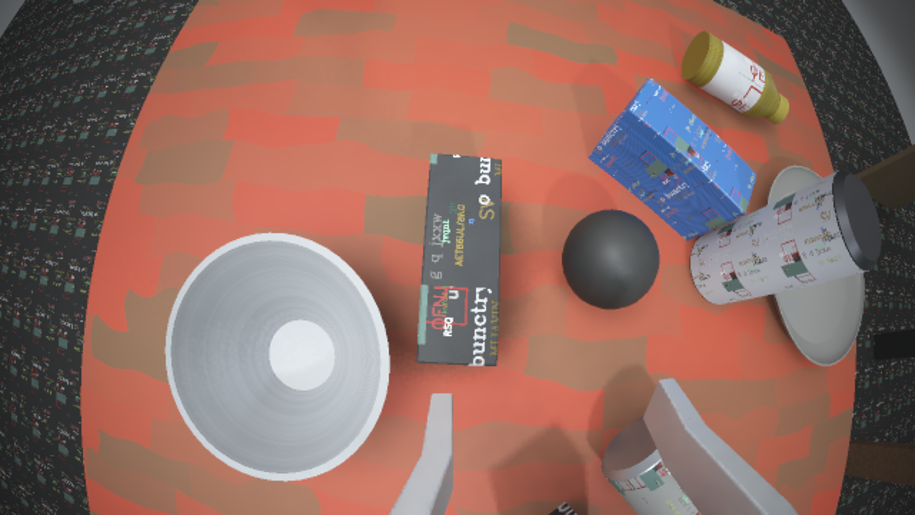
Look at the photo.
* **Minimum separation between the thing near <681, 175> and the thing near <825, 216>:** 5 mm
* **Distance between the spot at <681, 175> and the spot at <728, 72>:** 145 mm
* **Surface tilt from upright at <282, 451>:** 30 deg
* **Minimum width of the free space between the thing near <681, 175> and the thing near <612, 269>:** 38 mm
